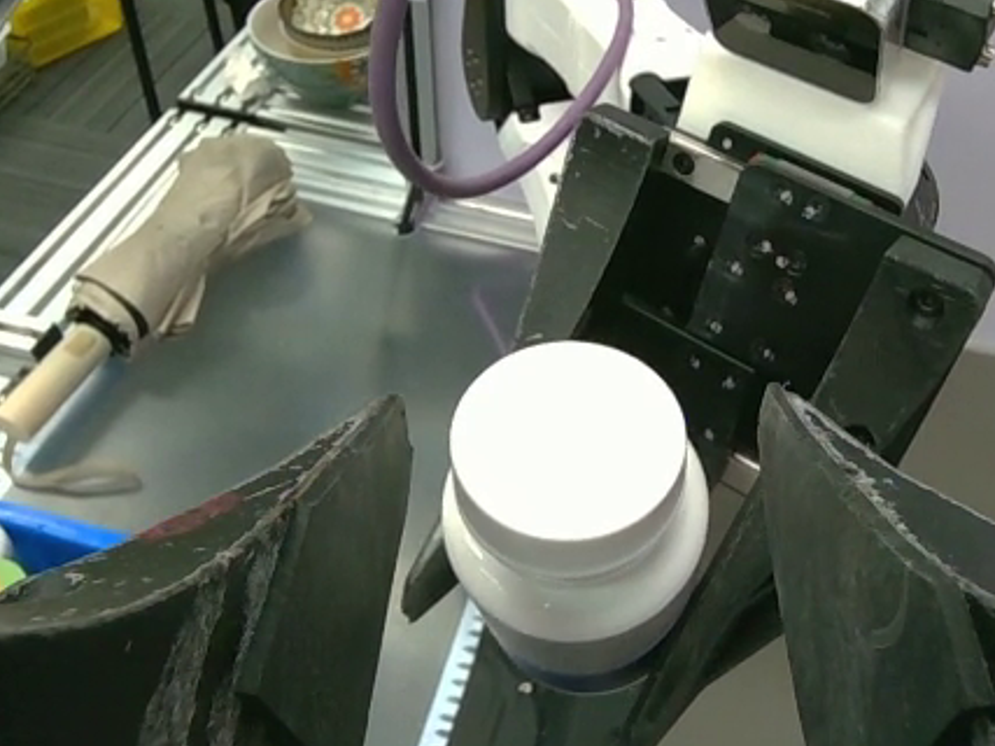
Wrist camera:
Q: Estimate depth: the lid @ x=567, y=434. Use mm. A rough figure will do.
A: ~148 millimeters
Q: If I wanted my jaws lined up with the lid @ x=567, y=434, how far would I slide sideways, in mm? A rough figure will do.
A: left 3 millimeters
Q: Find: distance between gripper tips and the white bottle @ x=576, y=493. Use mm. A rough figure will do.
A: ~14 millimeters
